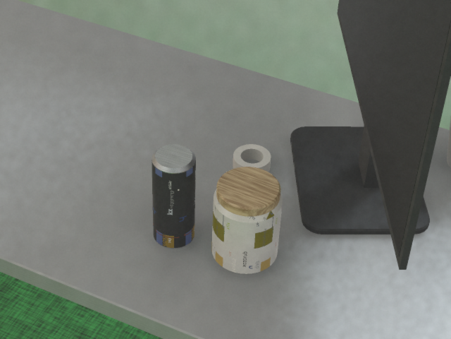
(1) How much distance separates the camera from the can at column 173, row 195? A rough figure will do.
Solution: Approximately 1131 millimetres.
(2) So how far is the surface at column 242, row 267 from the monitor at column 394, row 120? A rough figure will do.
Solution: It's about 262 millimetres.
(3) What depth does the camera see the surface at column 371, row 293 at? A rough figure will do.
Solution: Depth: 1148 millimetres.
(4) Checking: how far is the jar at column 246, row 219 from my camera right now? A rough figure will do.
Solution: It's about 1101 millimetres away.
(5) Quick one: depth of the monitor at column 394, row 120? A rough figure will do.
Solution: It's about 1055 millimetres away.
(6) Distance of the surface at column 244, row 178 from the lens? A rough figure will do.
Solution: The depth is 1131 millimetres.
